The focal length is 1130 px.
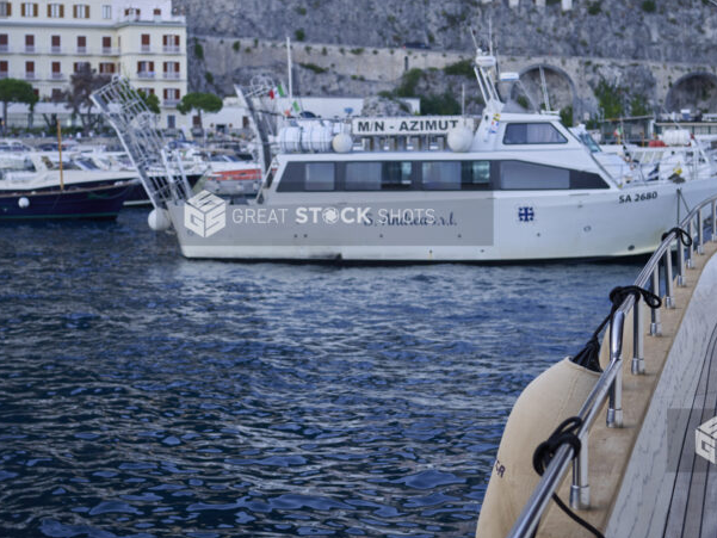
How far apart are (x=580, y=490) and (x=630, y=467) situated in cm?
61

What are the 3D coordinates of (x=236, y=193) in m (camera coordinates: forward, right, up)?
(24.33, -2.64, 1.63)

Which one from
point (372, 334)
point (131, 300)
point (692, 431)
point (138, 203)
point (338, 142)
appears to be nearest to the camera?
point (692, 431)

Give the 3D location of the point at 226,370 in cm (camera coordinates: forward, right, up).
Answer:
(1269, -149, -114)

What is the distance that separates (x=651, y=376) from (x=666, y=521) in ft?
2.10

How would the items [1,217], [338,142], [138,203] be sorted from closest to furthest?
[338,142]
[1,217]
[138,203]

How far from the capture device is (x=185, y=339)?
47.9 feet

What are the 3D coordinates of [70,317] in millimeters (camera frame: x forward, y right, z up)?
(16213, -4150, -704)

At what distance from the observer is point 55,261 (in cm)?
2319

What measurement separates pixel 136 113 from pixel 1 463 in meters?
16.5

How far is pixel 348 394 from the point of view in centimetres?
1144

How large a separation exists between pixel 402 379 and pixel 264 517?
4267 millimetres

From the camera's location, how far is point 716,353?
747 centimetres

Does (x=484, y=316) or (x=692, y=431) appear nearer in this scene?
(x=692, y=431)

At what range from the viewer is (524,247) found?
2118 cm

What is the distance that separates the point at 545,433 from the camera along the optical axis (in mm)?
4991

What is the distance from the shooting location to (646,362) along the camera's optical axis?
5485 millimetres

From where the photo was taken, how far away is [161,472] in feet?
29.3

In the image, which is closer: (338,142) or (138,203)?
(338,142)

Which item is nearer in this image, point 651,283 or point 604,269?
point 651,283

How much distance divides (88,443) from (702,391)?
5.43 metres

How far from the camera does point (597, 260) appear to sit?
70.9ft

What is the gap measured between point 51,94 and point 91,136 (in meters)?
6.92
